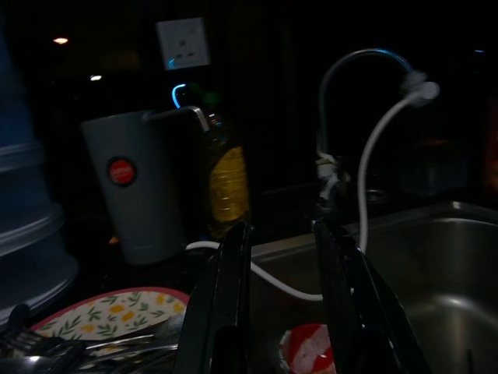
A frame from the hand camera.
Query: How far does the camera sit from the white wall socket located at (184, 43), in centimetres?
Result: 55.3
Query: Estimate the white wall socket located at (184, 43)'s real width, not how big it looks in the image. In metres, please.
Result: 0.083
